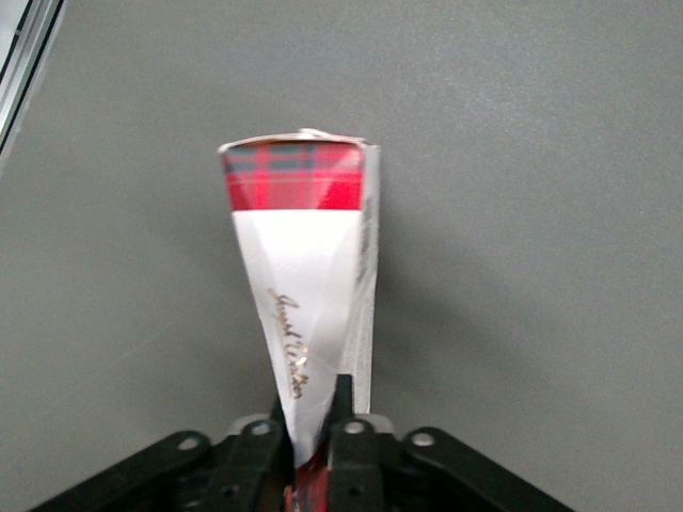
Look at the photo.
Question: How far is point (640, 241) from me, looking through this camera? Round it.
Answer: About 20 cm

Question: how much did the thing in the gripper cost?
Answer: can't tell from the photo

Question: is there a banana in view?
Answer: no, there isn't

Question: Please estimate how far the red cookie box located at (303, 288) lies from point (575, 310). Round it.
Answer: About 16 cm

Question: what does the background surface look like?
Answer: plain, smooth and grey

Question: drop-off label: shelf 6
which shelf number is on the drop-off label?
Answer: shelf 6

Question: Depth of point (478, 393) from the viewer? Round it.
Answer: About 23 cm

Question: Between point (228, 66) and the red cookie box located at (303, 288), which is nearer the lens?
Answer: The red cookie box located at (303, 288)

